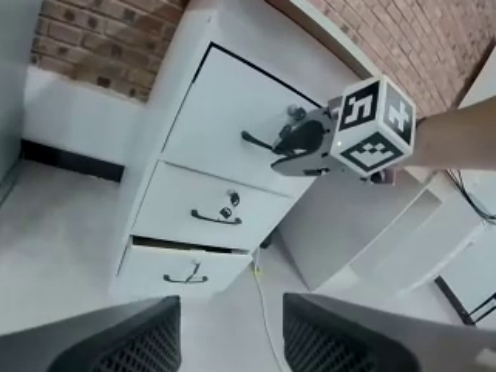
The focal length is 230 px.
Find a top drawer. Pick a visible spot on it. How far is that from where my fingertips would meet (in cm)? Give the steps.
Where the fingertips would meet: pixel (250, 290), depth ≈ 11.0 cm
Top drawer: pixel (231, 99), depth ≈ 32.0 cm
Forward = object depth - fingertip depth = 32.0 - 11.0 = 21.0 cm
Right of the fingertips ≈ -1.2 cm
Down from the fingertips ≈ -17.4 cm
Straight-line distance = sqrt(forward^2 + right^2 + down^2) = sqrt(21.0^2 + (-1.2)^2 + (-17.4)^2) = 27.3 cm
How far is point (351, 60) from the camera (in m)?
0.293
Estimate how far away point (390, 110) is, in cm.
20.2
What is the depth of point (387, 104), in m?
0.201
